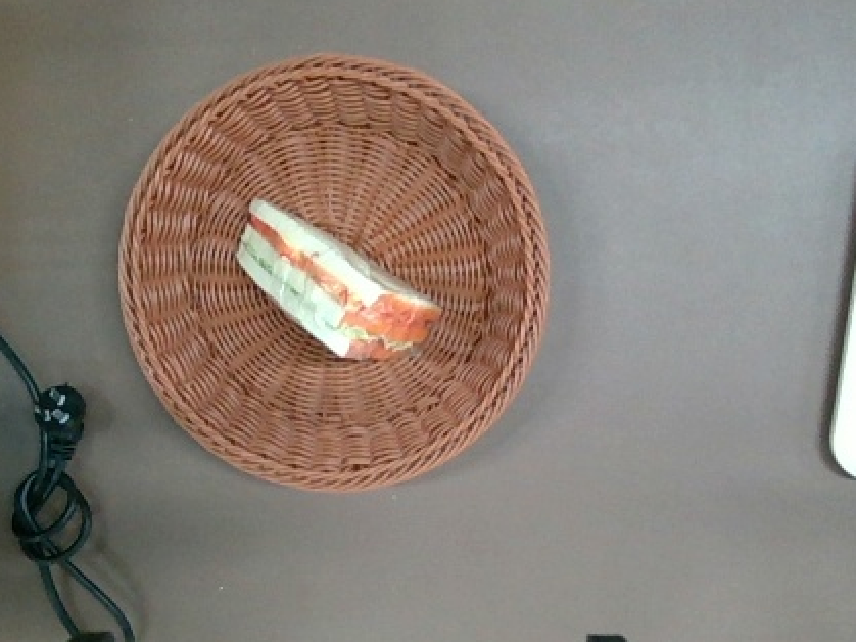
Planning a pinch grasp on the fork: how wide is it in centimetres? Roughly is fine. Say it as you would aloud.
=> Not in the image.
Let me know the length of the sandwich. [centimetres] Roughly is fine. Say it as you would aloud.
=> Fourteen centimetres.
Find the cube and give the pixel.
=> Not in the image.
